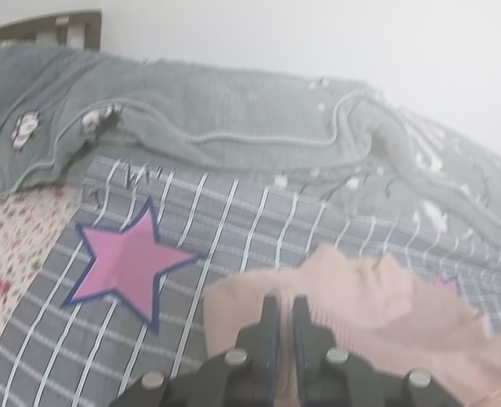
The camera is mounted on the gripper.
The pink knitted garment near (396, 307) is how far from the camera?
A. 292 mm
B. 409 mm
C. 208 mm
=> A. 292 mm
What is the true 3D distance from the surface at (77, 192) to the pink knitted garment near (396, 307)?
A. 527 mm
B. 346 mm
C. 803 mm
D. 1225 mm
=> A. 527 mm
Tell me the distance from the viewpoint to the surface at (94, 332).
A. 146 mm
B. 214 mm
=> B. 214 mm
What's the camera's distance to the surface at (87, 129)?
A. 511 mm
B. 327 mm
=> B. 327 mm
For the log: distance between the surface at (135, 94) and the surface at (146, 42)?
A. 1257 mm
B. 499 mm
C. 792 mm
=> B. 499 mm
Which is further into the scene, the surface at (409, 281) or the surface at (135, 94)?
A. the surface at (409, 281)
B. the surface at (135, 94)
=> B. the surface at (135, 94)
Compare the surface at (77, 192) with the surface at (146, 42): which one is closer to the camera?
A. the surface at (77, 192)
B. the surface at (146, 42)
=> A. the surface at (77, 192)
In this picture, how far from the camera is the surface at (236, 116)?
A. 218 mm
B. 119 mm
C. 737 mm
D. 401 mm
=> D. 401 mm
